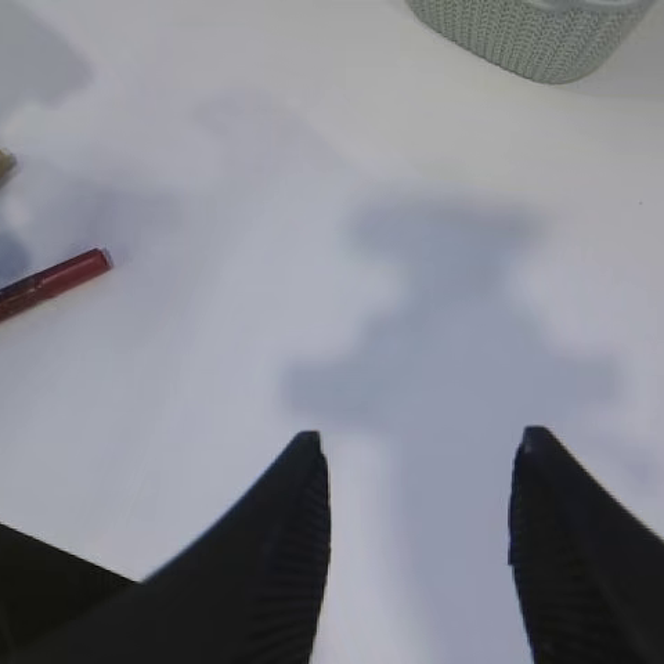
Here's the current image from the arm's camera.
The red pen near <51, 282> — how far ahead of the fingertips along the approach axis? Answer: Still 21.9 cm.
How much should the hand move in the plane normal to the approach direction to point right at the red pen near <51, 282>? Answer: You'd move 17.7 cm left and 5.6 cm down.
